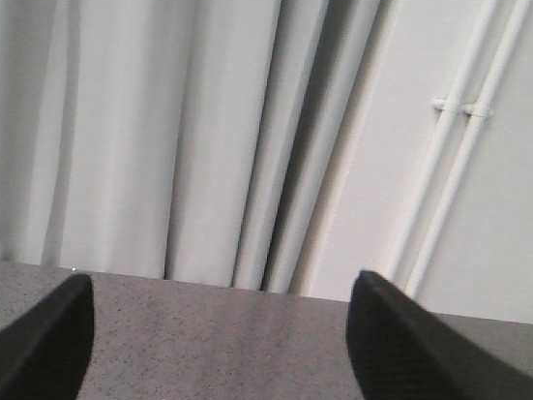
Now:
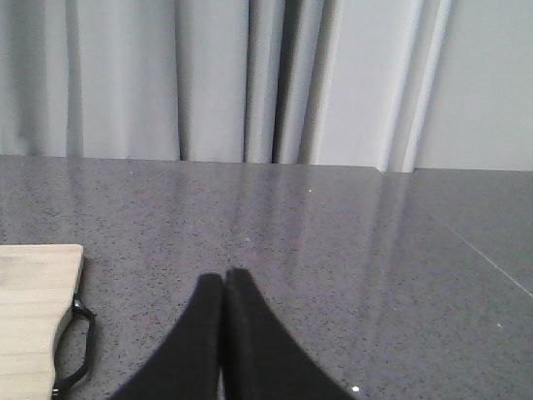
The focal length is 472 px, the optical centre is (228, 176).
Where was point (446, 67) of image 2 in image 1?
[457, 214]
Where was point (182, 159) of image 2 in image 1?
[165, 278]
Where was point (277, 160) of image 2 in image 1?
[268, 285]
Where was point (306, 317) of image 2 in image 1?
out of view
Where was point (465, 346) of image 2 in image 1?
out of view
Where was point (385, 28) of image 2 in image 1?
[398, 170]
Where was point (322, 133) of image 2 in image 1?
[320, 265]
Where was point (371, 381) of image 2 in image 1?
out of view
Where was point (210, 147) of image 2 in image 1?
[198, 267]
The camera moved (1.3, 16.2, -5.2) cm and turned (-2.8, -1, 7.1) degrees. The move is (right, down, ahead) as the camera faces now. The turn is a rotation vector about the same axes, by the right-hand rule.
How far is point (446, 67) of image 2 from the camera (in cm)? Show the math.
Same point in image 1: (457, 214)
Lens distortion: small
Corrected for the turn = (457, 214) rotated by (2.8, 1, -7.1) degrees = (468, 162)
Parallax in y = 162 - 67 = 95 px
Pixels from centre = 162 - 176 = -14 px
Depth = (focal length * move down - pixels from centre * move ahead) / parallax = (472 * 16.2 - (-14) * (-5.2)) / 95 = (7646.4 - 72.8) / 95 = 7573.6 / 95 = 79.7 cm
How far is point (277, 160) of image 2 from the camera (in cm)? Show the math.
Same point in image 1: (268, 285)
Lens distortion: small
Corrected for the turn = (268, 285) rotated by (2.8, 1, -7.1) degrees = (288, 255)
Parallax in y = 255 - 160 = 95 px
Pixels from centre = 255 - 176 = 79 px
Depth = (focal length * move down - pixels from centre * move ahead) / parallax = (472 * 16.2 - 79 * (-5.2)) / 95 = (7646.4 - (-410.8)) / 95 = 8057.2 / 95 = 84.8 cm
